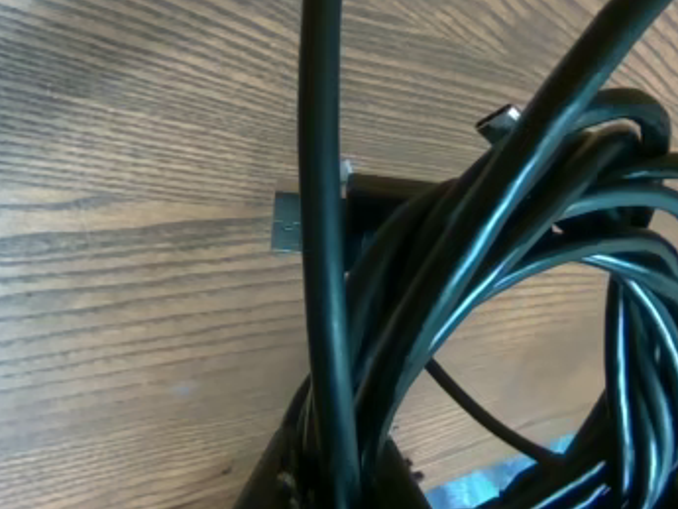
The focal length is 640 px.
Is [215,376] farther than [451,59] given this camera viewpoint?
Yes

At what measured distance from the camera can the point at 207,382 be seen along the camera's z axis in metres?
0.307

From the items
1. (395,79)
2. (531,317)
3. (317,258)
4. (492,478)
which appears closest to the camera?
(317,258)

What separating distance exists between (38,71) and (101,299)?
92 millimetres

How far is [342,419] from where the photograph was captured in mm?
85

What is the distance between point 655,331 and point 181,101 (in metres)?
0.161

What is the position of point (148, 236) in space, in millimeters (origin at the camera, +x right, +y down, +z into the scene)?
(-71, -7, 239)

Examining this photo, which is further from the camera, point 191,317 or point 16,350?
point 191,317

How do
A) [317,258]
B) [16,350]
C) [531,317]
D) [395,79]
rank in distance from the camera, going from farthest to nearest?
[531,317] > [395,79] > [16,350] > [317,258]

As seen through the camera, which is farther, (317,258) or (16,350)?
(16,350)

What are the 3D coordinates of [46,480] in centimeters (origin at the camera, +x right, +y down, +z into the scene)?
(-12.7, 9.8, 27.9)

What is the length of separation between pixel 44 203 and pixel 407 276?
152 millimetres

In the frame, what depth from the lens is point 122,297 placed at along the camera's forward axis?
248mm

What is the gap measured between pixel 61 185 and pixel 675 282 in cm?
17.9

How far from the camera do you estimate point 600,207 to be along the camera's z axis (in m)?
0.108

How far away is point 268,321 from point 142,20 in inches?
6.21

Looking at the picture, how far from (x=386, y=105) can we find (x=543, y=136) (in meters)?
0.191

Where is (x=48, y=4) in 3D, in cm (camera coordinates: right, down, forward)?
(-8.0, -6.9, 17.5)

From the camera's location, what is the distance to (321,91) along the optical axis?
0.089 m

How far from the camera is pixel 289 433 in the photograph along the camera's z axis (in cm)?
8.9

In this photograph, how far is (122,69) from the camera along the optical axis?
19.7 centimetres

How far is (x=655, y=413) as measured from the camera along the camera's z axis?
0.142 meters

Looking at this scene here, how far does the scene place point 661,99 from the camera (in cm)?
43.3
